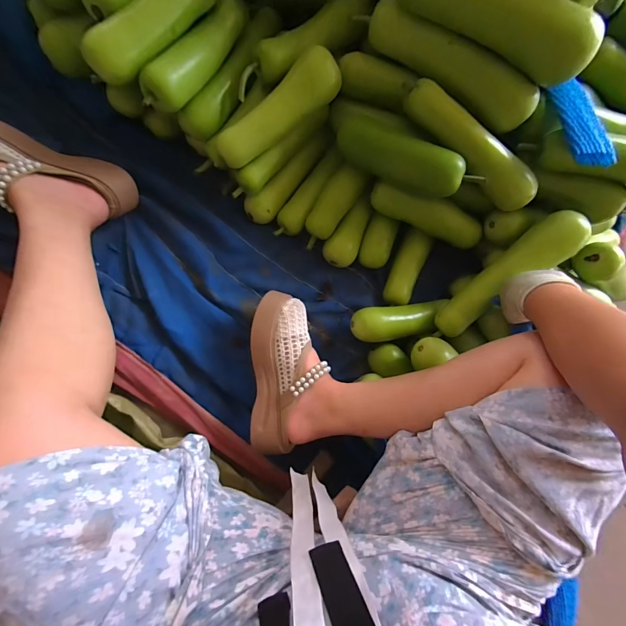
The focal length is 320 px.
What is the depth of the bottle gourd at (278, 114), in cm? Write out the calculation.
Opposite edges: (225, 163), (334, 59)
Real size ≈ 22.1 cm
Apparent size = sqrt((334 - 225)^2 + (163 - 59)^2) = 151 px
Distance from the camera = focal length * real size / apparent size = 320 * 22.1 / 151 = 46.8 cm
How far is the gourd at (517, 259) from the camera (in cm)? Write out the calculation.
Opposite edges: (434, 322), (586, 218)
Real size ≈ 29.9 cm
Apparent size = sqrt((586 - 434)^2 + (322 - 218)^2) = 184 px
Distance from the camera = focal length * real size / apparent size = 320 * 29.9 / 184 = 52.0 cm
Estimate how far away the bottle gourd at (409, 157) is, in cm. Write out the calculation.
Opposite edges: (337, 133), (461, 183)
Real size ≈ 20.4 cm
Apparent size = sqrt((461 - 337)^2 + (183 - 133)^2) = 134 px
Distance from the camera = focal length * real size / apparent size = 320 * 20.4 / 134 = 48.7 cm
